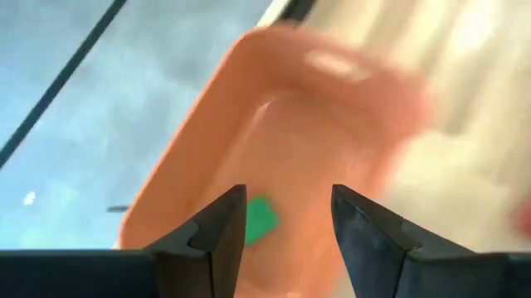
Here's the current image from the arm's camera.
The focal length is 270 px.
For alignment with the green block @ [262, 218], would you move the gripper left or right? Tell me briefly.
Confirmed: left.
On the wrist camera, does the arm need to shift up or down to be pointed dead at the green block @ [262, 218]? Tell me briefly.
The answer is down.
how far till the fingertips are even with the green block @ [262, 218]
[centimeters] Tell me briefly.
The green block @ [262, 218]: 10.1 centimetres.
